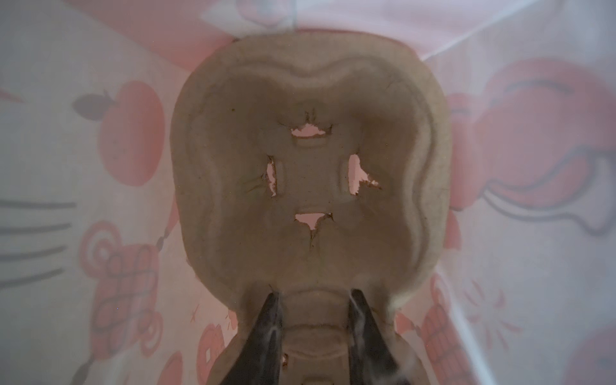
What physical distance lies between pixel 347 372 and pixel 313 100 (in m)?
0.107

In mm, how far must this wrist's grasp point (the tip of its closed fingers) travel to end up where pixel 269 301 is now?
20

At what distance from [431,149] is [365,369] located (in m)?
0.069

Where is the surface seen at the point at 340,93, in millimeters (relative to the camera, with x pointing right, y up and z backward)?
(11, 32, -82)

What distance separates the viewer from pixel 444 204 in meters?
0.079

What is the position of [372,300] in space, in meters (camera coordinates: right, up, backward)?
(0.026, -0.046, -0.090)

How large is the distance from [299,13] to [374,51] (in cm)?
2.6

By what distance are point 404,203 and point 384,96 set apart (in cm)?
3.8

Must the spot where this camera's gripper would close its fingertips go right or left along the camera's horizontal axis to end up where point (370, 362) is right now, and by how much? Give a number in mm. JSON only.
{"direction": "right", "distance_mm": 17}

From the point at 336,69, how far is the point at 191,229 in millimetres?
77

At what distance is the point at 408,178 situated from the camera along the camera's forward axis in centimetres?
7.9

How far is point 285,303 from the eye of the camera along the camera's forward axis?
0.086 meters

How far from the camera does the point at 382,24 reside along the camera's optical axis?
0.071 m

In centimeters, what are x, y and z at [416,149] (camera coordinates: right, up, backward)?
(3.7, 1.1, -7.7)

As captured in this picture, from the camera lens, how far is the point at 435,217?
0.080 metres

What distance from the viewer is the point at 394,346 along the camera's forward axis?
0.228ft

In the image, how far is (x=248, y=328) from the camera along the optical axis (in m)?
0.086

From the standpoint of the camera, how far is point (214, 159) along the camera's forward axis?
0.268ft

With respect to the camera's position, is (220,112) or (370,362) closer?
(370,362)

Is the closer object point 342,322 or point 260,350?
point 260,350

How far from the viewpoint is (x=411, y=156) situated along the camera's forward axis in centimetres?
7.8

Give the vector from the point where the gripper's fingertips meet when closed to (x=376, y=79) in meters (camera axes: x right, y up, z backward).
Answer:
(0.023, 0.084, 0.019)

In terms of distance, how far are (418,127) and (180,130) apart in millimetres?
83

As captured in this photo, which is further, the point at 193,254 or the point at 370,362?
the point at 193,254
